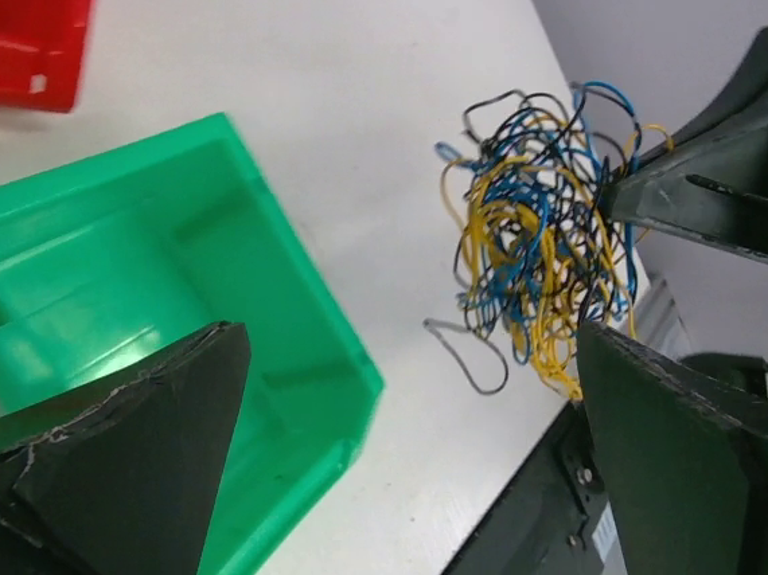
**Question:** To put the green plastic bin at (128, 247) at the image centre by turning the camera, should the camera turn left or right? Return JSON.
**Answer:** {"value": "left"}

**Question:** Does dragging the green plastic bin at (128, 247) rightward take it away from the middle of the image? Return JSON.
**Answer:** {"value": "no"}

